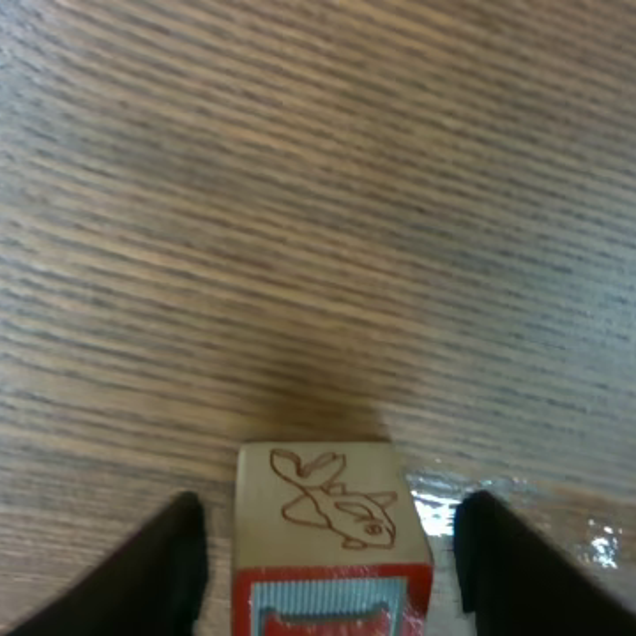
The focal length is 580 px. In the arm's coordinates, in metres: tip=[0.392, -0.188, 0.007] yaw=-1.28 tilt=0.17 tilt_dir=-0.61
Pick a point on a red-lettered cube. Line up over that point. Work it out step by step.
Red-lettered cube: at (324, 504)
Spot straight below the gripper: (335, 522)
Gap right in the picture ≈ -0.002 m
Gap up in the picture ≈ 0.004 m
Picture right, in the arm's axes = (cos(yaw), sin(yaw)) = (cos(-1.28), sin(-1.28)) = (0.287, -0.958)
Picture up, in the arm's axes = (-sin(yaw), cos(yaw)) = (0.958, 0.287)
Move = gap right · picture right + gap up · picture up = -0.002 · (0.287, -0.958) + 0.004 · (0.958, 0.287) = (0.003, 0.003) m
New position = tip + move = (0.392, -0.188) + (0.003, 0.003) = (0.395, -0.185) m
Distance to move = √(0.003² + 0.003²) = 0.004 m
Lined up already (within 0.02 m)? 0.004 < 0.02, so yes
